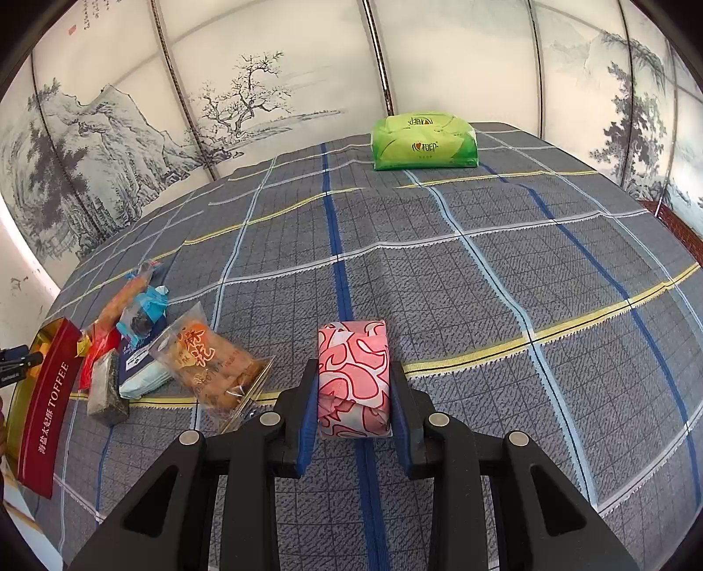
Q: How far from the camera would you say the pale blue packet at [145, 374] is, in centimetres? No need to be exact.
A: From the viewpoint of this photo, the pale blue packet at [145, 374] is 15 centimetres away.
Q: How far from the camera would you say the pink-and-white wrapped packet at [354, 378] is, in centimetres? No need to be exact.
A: From the viewpoint of this photo, the pink-and-white wrapped packet at [354, 378] is 10 centimetres away.
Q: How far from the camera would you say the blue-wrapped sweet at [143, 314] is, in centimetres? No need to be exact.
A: From the viewpoint of this photo, the blue-wrapped sweet at [143, 314] is 17 centimetres away.
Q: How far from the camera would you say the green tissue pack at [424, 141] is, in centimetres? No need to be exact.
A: From the viewpoint of this photo, the green tissue pack at [424, 141] is 28 centimetres away.
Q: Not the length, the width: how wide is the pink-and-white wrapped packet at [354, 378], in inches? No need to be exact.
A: Width-wise, the pink-and-white wrapped packet at [354, 378] comes in at 1 inch.
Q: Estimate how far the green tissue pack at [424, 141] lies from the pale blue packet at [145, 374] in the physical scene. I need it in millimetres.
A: The direct distance between the pale blue packet at [145, 374] and the green tissue pack at [424, 141] works out to 371 millimetres.
